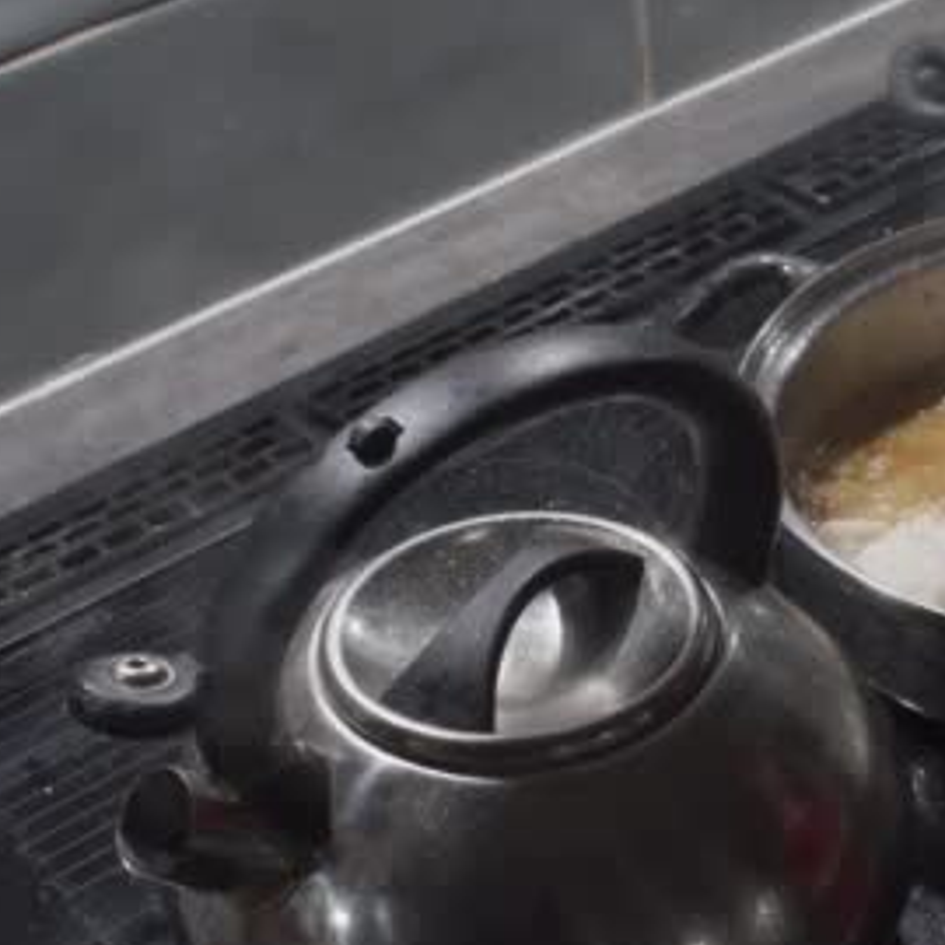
What length does the kettle lid @ 516,642 have?
=> Roughly 0.122 m at its longest.
How far away does the kettle lid @ 516,642 sit from the point where this was shot?
=> Its depth is about 1.179 m.
Give me the range from the camera to the kettle spout.
=> About 1.131 m from the camera.
How far does the kettle handle @ 428,446 lie from the point of view of this shot?
=> 1.111 m, roughly.
